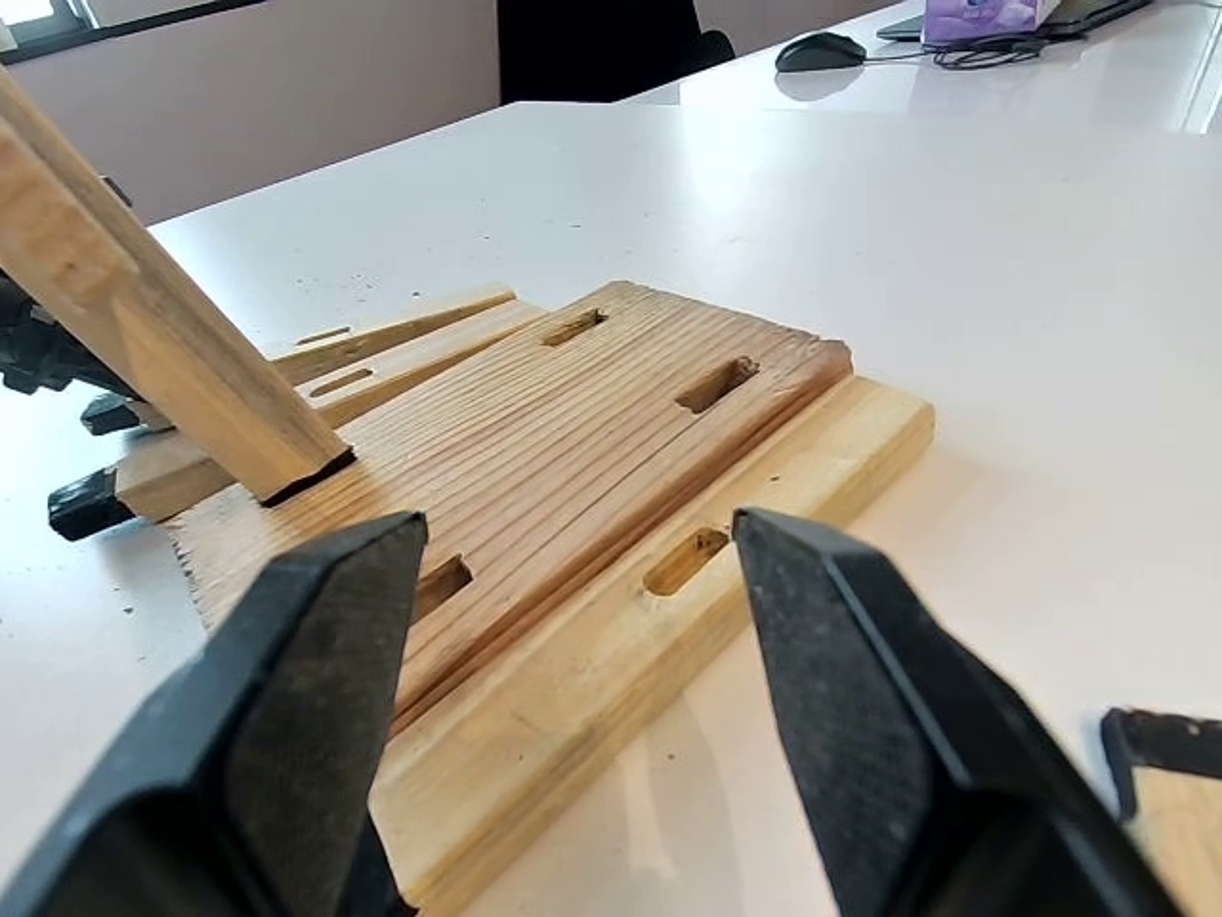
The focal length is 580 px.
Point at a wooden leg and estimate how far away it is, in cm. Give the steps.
Pixel: (83, 256)
Endpoints: (86, 344), (175, 263)
Size in the image = sqrt((175 - 86)^2 + (344 - 263)^2) = 120 px
Real size: about 3.3 cm
Depth = focal length * real size / size in the image = 580 * 3.3 / 120 = 15.9 cm
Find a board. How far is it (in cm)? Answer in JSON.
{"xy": [499, 759], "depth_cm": 12.3}
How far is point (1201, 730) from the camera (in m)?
0.122
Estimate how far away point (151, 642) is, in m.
0.201
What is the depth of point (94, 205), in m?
0.153
